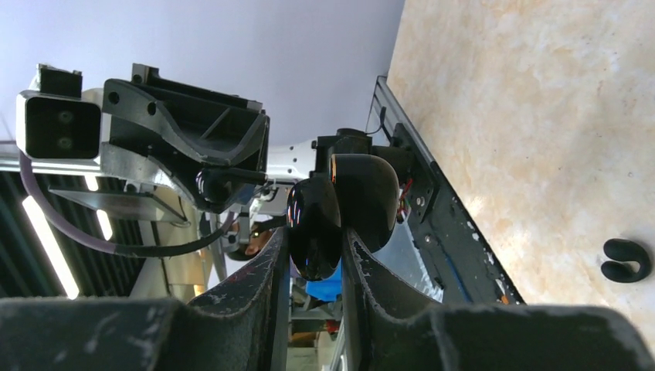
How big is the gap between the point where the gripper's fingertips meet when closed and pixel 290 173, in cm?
38.2

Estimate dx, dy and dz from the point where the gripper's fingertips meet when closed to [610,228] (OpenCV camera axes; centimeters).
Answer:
(18.6, 0.6, 6.4)

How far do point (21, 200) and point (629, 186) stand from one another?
3415 mm

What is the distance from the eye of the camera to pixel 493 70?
345 millimetres

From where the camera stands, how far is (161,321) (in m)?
0.034

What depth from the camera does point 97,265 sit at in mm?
3349

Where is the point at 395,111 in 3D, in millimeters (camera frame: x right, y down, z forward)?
(128, -145, 636)

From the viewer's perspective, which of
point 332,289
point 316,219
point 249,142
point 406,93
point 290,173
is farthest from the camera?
point 332,289

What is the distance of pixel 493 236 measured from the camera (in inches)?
12.97

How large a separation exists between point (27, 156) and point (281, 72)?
0.578 m

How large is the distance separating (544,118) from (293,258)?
25.1 cm

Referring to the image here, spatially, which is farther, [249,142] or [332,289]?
[332,289]

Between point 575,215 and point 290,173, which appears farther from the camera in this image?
point 290,173

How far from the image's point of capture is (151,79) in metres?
0.226

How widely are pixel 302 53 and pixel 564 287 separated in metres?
0.633

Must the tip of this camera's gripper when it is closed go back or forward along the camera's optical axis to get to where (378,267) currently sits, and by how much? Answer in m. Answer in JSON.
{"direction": "back", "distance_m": 0.046}

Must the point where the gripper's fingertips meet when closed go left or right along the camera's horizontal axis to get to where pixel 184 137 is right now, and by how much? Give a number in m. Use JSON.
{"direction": "left", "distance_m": 0.069}

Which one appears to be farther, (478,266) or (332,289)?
(332,289)

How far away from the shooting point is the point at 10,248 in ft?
8.109

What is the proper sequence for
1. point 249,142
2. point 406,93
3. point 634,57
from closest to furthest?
point 249,142 < point 634,57 < point 406,93

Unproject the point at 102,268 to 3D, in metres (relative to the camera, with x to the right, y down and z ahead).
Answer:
(-2.337, 0.837, 3.426)

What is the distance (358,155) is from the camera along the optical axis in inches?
5.68

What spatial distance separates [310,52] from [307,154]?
1.036ft

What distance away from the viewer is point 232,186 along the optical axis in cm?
15.2

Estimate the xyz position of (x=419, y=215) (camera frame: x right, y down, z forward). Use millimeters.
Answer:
(132, 40, 483)

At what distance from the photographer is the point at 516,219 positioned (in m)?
0.300

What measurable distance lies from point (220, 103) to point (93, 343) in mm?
220
